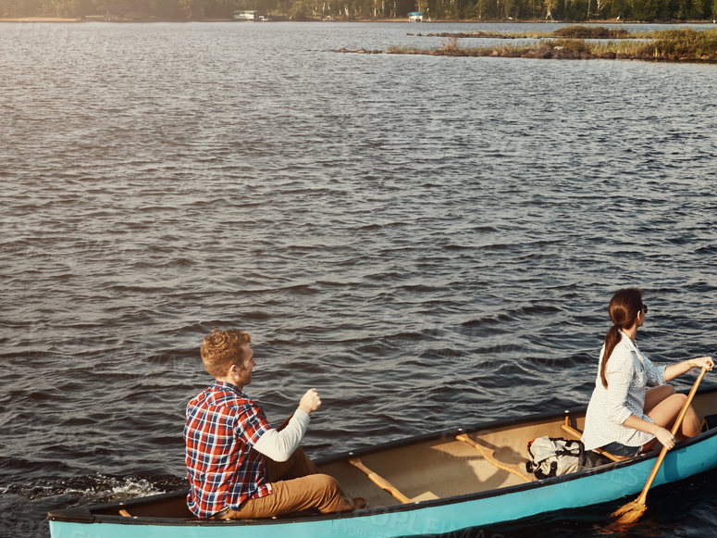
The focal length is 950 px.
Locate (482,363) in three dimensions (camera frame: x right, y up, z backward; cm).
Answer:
(220, -167, -1662)

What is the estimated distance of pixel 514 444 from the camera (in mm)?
12386

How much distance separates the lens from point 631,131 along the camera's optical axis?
4849cm

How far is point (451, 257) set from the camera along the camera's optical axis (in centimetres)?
2423

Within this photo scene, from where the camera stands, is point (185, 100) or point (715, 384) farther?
point (185, 100)

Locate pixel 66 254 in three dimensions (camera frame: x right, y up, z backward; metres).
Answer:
(-6.87, 0.29, -24.16)

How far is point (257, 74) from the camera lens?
271ft

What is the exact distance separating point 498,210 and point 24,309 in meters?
15.3

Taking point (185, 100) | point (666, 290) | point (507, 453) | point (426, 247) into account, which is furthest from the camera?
point (185, 100)

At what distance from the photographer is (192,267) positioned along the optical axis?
76.1 ft

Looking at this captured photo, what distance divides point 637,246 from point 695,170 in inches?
533

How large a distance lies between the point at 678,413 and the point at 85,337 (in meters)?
11.1

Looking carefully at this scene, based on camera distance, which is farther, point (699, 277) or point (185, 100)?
point (185, 100)

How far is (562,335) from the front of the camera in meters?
18.0

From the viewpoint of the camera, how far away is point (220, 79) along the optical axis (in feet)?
253

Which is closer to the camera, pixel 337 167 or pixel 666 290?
pixel 666 290

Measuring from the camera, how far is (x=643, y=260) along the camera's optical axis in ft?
77.5

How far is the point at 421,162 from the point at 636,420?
28.9m

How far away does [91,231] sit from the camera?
26615 millimetres

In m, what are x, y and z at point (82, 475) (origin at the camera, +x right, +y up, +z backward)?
(-3.45, -2.64, -12.54)

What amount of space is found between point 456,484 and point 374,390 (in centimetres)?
396

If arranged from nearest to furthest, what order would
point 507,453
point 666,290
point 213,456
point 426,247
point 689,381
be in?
1. point 213,456
2. point 507,453
3. point 689,381
4. point 666,290
5. point 426,247

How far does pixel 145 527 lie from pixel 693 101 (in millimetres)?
58934
